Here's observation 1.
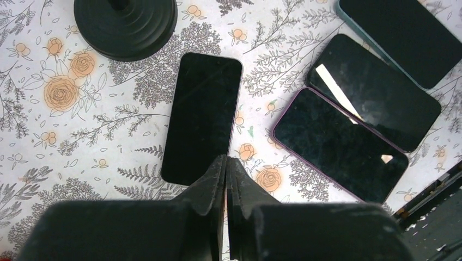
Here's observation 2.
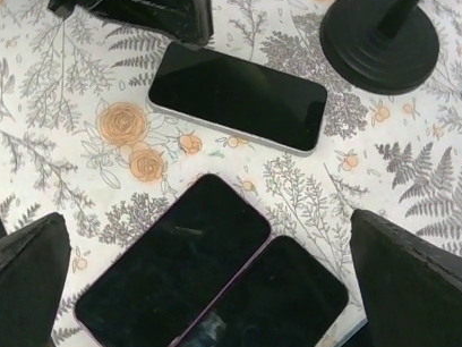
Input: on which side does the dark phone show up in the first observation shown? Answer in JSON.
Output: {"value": "right"}
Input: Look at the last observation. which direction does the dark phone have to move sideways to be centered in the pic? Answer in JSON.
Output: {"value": "right"}
